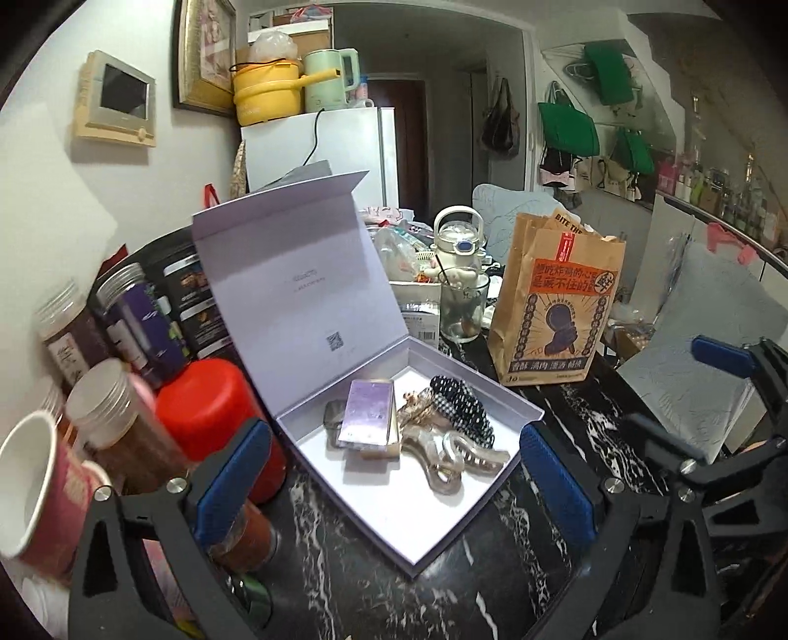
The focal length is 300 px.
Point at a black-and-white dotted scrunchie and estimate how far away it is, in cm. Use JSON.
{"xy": [455, 400], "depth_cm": 34.5}
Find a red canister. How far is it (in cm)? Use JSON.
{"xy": [209, 400], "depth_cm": 22.1}
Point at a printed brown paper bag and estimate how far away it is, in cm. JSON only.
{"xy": [559, 285], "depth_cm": 33.1}
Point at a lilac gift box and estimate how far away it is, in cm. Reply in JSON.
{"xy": [294, 270], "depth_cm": 34.2}
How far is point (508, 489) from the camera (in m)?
0.292
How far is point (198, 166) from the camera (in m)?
0.596
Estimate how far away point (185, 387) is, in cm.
22.8
